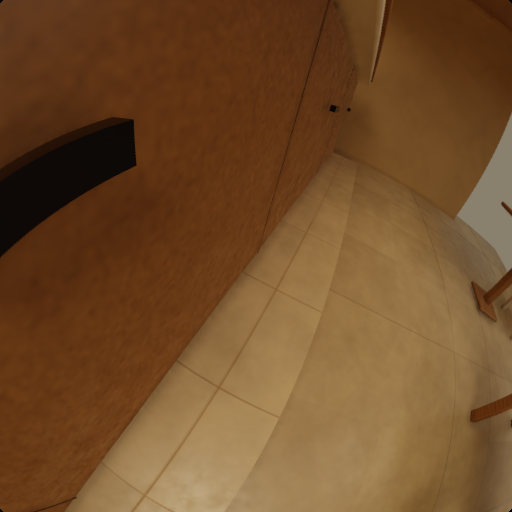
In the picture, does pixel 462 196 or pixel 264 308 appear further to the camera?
pixel 462 196

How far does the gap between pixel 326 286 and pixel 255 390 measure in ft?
1.613

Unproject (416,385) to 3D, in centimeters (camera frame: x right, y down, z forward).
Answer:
(70.1, 56.5, 64.2)

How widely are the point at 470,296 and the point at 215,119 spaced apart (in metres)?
2.104

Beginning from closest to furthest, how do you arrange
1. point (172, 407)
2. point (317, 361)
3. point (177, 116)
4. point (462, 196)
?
point (177, 116), point (172, 407), point (317, 361), point (462, 196)

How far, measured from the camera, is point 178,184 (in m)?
0.242

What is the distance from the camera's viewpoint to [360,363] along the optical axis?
2.305 feet

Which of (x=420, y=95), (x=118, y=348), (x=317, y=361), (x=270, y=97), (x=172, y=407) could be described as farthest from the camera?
(x=420, y=95)

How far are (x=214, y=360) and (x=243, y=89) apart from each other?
63.1 centimetres

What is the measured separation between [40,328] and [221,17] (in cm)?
35.4

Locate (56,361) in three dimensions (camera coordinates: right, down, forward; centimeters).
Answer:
(-21.6, 11.4, 14.3)

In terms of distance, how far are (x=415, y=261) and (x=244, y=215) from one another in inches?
54.15

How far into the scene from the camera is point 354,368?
2.250ft

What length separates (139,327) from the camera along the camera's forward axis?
29.5cm

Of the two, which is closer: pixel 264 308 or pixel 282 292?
pixel 264 308

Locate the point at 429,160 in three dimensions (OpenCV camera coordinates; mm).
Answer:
(2358, -1298, 2076)

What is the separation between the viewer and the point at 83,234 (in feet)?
0.475

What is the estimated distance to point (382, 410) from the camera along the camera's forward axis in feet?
1.865

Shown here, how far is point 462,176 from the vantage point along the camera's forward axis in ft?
6.218

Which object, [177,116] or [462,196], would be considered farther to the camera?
[462,196]

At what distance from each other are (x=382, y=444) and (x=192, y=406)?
0.683 metres

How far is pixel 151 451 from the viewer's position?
342 mm

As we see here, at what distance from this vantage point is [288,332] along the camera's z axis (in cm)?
67.0
